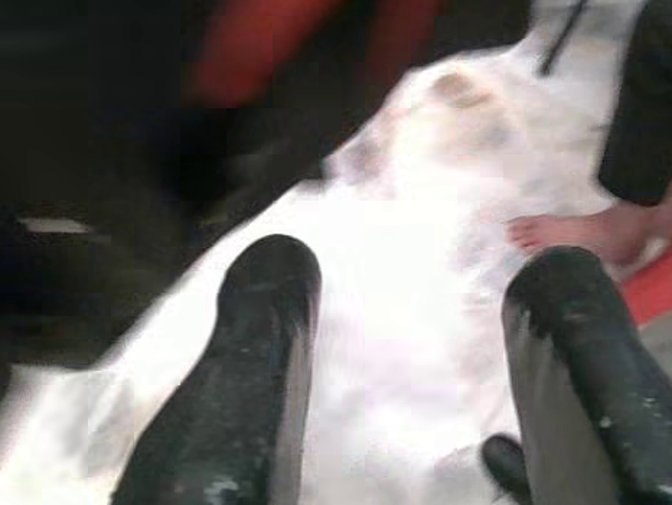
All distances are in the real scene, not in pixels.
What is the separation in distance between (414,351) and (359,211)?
0.256 m

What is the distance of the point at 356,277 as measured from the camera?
90.9 cm

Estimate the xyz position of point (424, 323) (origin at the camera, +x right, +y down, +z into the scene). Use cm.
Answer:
(13.6, 10.9, 87.4)

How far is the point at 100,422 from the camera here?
77.2 cm

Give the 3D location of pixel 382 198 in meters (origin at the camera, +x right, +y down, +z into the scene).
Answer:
(0.080, -0.091, 0.980)

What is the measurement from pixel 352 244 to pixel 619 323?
863 mm

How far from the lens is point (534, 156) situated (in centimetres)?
104.3

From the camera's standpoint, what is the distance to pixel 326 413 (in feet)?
2.625

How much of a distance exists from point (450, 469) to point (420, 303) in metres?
0.250

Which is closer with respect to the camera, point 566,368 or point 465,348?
point 566,368

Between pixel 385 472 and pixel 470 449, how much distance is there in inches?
4.90

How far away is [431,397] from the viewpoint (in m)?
0.818

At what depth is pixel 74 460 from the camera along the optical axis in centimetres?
74.6

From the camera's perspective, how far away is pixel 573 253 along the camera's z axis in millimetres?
102

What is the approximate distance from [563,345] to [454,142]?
100.8 centimetres

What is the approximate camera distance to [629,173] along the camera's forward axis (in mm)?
838

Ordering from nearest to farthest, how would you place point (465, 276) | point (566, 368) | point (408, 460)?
1. point (566, 368)
2. point (408, 460)
3. point (465, 276)

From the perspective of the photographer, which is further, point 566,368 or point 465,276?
point 465,276

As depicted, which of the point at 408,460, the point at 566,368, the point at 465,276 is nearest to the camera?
the point at 566,368

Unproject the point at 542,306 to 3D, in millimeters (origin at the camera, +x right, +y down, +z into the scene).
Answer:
(31, 8, 85)

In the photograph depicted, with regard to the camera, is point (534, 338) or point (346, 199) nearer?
point (534, 338)

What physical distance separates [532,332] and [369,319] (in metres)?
0.794

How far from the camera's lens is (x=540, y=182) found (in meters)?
1.016
